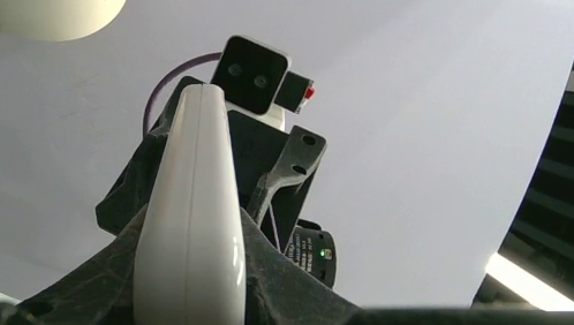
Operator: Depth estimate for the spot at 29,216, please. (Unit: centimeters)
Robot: 75.1 cm
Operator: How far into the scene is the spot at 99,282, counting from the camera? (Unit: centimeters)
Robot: 8.6 cm
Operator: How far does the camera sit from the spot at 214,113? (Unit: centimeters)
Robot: 13.8 cm
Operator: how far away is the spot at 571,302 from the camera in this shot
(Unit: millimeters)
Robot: 2231 mm
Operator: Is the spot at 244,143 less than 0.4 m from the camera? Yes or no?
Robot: Yes
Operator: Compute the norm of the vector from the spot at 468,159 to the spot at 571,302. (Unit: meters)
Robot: 1.686 m
